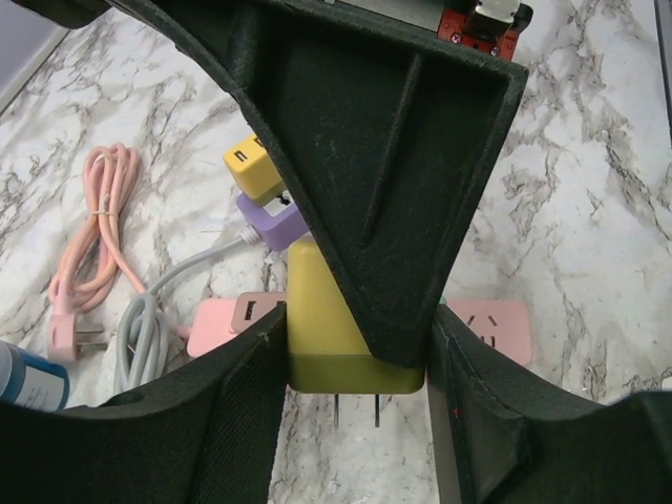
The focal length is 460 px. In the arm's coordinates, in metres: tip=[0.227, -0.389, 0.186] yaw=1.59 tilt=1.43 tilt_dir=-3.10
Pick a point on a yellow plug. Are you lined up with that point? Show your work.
Yellow plug: at (248, 162)
Where the gripper would land if lowered straight down: (358, 314)
Error right in the picture ≈ -0.101 m
Error up in the picture ≈ 0.168 m
Picture right, in the arm's axes = (cos(yaw), sin(yaw)) = (cos(1.59), sin(1.59)) = (-0.019, 1.000)
Picture up, in the arm's axes = (-sin(yaw), cos(yaw)) = (-1.000, -0.019)
Move = error right · picture right + error up · picture up = -0.101 · (-0.019, 1.000) + 0.168 · (-1.000, -0.019) = (-0.166, -0.104) m
New position = tip + move = (0.227, -0.389) + (-0.166, -0.104) = (0.061, -0.493) m
Length of the move = √((-0.166)² + (-0.104)²) = 0.196 m
Lined up (within 0.02 m)? 0.196 ≥ 0.02, so no
